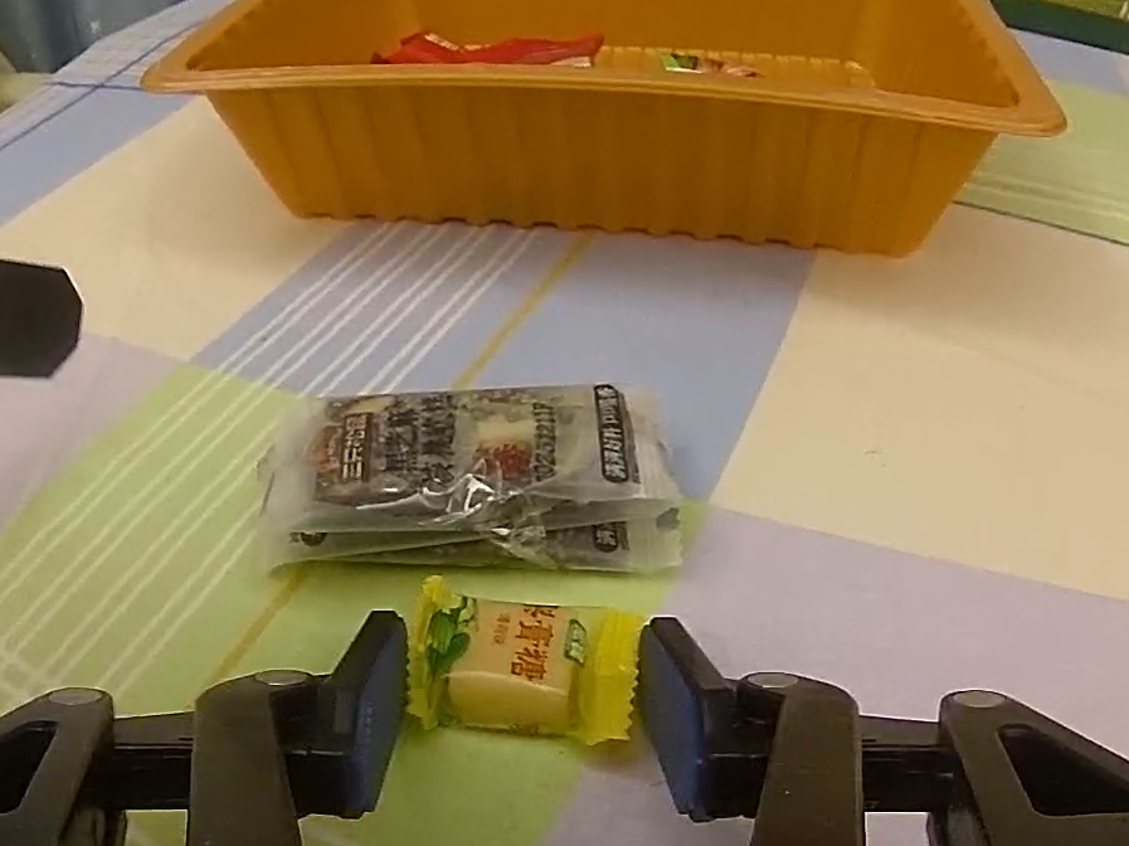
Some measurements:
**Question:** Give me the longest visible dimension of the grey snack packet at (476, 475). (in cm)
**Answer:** Approx. 8.4cm

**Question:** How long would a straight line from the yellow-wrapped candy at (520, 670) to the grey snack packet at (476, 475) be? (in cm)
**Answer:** Approx. 4.3cm

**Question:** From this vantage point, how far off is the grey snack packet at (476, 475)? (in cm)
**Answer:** Approx. 18.6cm

